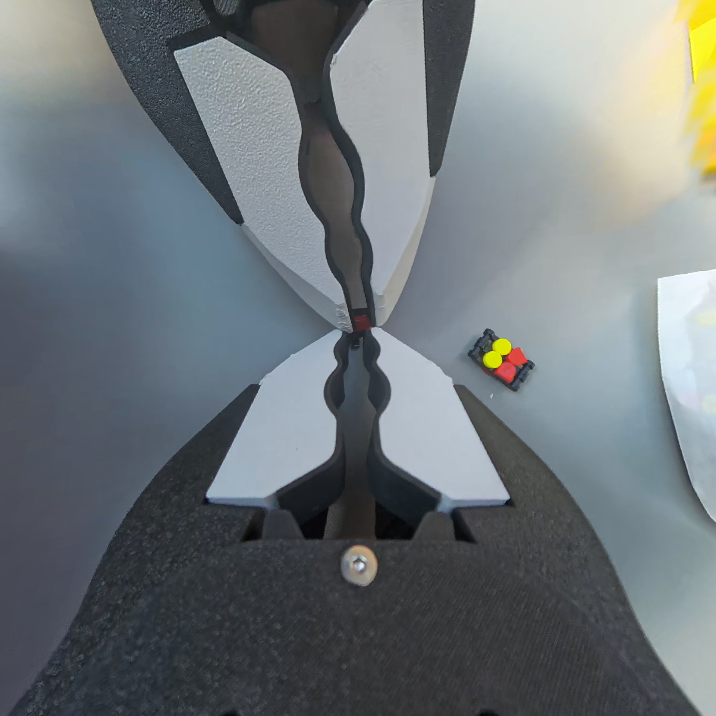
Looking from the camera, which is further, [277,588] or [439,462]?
[439,462]

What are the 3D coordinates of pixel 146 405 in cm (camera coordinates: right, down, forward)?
(-9.5, 2.1, 13.4)

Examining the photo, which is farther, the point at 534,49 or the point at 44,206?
the point at 534,49

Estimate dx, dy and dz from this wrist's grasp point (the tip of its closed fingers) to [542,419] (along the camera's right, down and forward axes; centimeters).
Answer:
(9.1, 4.0, 0.4)

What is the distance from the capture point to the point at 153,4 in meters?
0.07

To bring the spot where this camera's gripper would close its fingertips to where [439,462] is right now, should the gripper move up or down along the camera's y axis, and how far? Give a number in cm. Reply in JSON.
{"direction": "down", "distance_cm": 3.5}

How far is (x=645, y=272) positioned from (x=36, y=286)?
0.31 metres

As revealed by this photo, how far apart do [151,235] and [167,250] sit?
11 millimetres

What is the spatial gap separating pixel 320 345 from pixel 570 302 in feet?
0.45

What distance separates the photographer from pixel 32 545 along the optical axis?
12.2 centimetres

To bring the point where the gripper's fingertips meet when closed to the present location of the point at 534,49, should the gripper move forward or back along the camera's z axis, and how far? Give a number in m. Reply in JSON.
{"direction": "forward", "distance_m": 0.040}

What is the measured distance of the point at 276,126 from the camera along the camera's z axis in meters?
0.08

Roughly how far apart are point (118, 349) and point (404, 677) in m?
0.16

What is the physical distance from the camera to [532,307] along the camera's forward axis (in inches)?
6.16

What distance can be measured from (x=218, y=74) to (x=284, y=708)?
4.96 inches

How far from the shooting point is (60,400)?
0.433 ft

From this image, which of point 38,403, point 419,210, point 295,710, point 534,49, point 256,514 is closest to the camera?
point 295,710

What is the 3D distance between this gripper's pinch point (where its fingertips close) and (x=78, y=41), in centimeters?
21.8

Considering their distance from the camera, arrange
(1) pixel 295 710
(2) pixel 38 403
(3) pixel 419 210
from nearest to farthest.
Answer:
(1) pixel 295 710 < (3) pixel 419 210 < (2) pixel 38 403

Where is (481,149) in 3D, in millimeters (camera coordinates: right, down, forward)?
(70, -117, 169)

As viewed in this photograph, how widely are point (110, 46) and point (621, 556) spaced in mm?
257

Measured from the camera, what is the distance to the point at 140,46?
0.07m

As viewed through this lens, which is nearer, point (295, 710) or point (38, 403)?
point (295, 710)

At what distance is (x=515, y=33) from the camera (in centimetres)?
18.4

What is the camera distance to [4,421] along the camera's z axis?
0.13m

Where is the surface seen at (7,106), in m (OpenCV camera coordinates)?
(-0.177, -0.127, 0.151)

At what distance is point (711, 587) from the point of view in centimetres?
13.9
